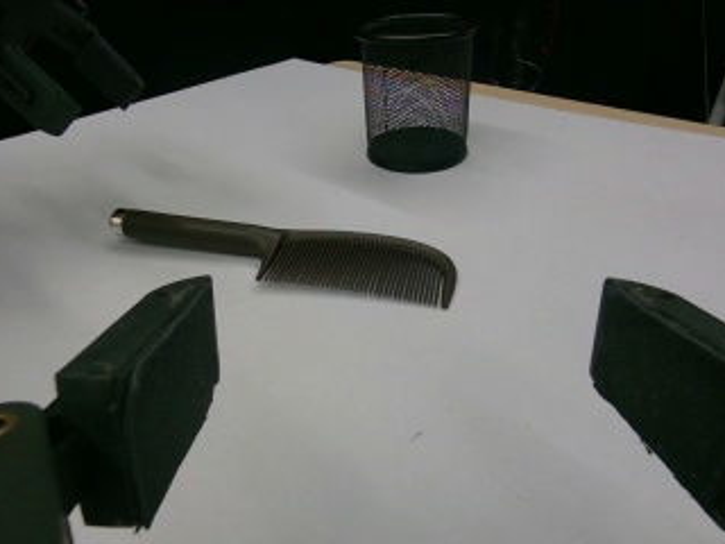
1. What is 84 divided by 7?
84 divided by 7 is 12.
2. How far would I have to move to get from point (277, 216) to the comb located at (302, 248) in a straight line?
approximately 6.0 centimetres
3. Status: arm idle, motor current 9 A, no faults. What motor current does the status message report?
The reported motor current is 9 A.
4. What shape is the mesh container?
It is roughly a cylinder with an open top.
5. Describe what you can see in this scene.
A dark comb with a handle lies on a white surface, with a black mesh holder standing behind it. Dark gripper fingers show at the lower left and right, and part of another dark device is at the top left. The background is mostly black.
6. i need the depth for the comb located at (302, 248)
approximately 28.8 centimetres
